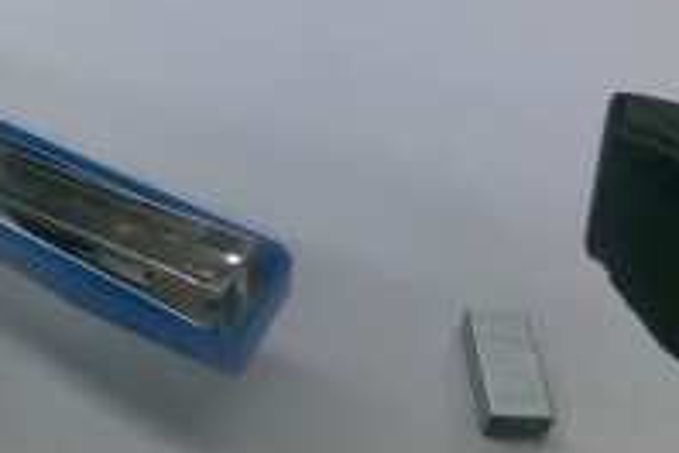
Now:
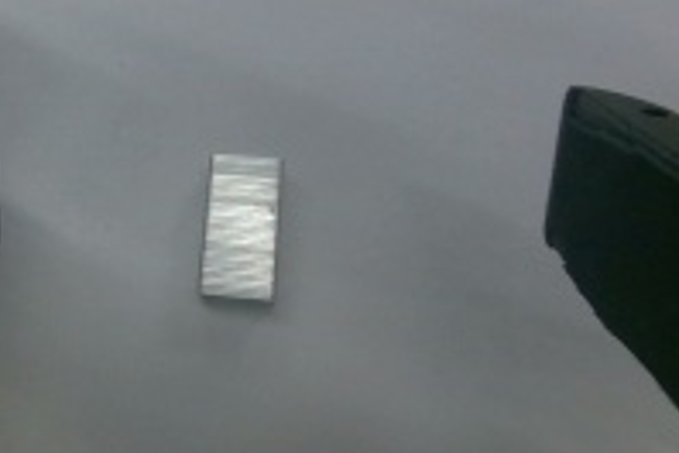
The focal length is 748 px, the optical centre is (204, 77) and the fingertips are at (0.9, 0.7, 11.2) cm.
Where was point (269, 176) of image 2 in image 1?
[517, 321]
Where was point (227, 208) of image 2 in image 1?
[493, 347]
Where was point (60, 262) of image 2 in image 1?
[348, 410]
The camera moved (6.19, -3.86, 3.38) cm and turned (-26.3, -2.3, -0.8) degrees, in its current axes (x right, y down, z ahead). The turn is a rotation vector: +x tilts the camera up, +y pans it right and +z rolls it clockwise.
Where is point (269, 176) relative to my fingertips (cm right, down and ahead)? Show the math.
Same point in image 1: (517, 321)
Lens distortion: small
With the camera's turn undone = (517, 321) rotated by (26.3, 2.3, 0.8) degrees = (538, -26)
Shift in x = 538 - 269 = 269 px
Pixels from centre = 538 - 204 = 334 px
Depth = (focal length * move right - pixels from centre * move ahead) / shift = (748 * 6.19 - 334 * 3.38) / 269 = (4630.12 - 1128.92) / 269 = 3501.2 / 269 = 13.0 cm
Right of the camera = (x - centre x) * depth / focal length = (269 - 204) * 13.0 / 748 = 1.1 cm
Down from the camera = (y - centre y) * depth / focal length = (176 - 77) * 13.0 / 748 = 1.7 cm
Offset = (right, down, depth) - fingertips = (1.1, 1.7, 13.0) - (0.9, 0.7, 11.2) = (0.2, 1.0, 1.8) cm
Between the fingers? maybe
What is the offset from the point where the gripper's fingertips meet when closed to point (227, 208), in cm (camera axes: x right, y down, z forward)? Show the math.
Same point in image 1: (493, 347)
Lens distortion: small
With the camera's turn undone = (493, 347) rotated by (26.3, 2.3, 0.8) degrees = (510, -2)
Shift in x = 510 - 227 = 283 px
Pixels from centre = 510 - 204 = 306 px
Depth = (focal length * move right - pixels from centre * move ahead) / shift = (748 * 6.19 - 306 * 3.38) / 283 = (4630.12 - 1034.28) / 283 = 3595.84 / 283 = 12.7 cm
Right of the camera = (x - centre x) * depth / focal length = (227 - 204) * 12.7 / 748 = 0.4 cm
Down from the camera = (y - centre y) * depth / focal length = (208 - 77) * 12.7 / 748 = 2.2 cm
Offset = (right, down, depth) - fingertips = (0.4, 2.2, 12.7) - (0.9, 0.7, 11.2) = (-0.5, 1.5, 1.5) cm
Between the fingers? no
